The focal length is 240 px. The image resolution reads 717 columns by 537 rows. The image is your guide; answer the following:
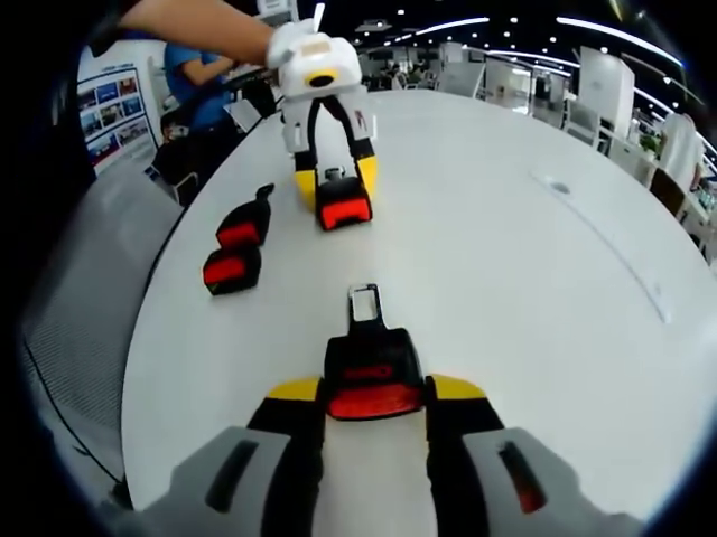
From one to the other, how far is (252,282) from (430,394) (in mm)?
159

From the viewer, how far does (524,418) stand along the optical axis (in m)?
0.097

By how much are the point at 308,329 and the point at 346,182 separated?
6.05 inches

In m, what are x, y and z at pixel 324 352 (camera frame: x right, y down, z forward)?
(-0.028, 0.052, 0.145)

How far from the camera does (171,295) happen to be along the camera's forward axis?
19.7 cm

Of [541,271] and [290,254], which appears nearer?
[541,271]

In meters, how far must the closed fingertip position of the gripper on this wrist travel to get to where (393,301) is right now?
0.060

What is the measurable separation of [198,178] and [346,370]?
6.025ft

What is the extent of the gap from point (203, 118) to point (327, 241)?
3.547ft

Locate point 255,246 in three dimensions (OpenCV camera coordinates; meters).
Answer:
(-0.105, -0.025, 0.205)

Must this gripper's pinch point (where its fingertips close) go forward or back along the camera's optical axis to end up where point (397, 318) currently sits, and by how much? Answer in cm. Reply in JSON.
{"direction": "forward", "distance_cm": 3.1}

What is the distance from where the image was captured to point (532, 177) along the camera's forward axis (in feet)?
0.917

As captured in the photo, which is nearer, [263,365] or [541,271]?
[263,365]

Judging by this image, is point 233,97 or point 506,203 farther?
point 233,97

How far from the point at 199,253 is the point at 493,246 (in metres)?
0.324

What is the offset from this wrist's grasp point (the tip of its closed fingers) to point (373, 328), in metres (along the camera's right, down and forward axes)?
(0.000, -0.028, 0.019)

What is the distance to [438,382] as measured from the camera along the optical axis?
96 millimetres

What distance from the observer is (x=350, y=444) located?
105 mm

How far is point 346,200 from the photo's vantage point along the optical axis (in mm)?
207

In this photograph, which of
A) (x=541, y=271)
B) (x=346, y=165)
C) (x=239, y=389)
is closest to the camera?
(x=239, y=389)

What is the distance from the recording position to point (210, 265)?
0.170 meters

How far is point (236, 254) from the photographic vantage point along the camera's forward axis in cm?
17.6

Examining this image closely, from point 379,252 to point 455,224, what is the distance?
82mm

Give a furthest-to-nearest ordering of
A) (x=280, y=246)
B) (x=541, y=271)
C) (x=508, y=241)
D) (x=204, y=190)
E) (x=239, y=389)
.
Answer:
(x=204, y=190)
(x=280, y=246)
(x=508, y=241)
(x=541, y=271)
(x=239, y=389)

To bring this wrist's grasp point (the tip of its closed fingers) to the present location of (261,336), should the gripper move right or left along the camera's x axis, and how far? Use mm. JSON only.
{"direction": "left", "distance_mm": 82}

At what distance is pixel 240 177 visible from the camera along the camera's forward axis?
1.286 ft

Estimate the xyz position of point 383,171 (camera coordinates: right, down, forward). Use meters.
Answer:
(0.023, -0.142, 0.308)
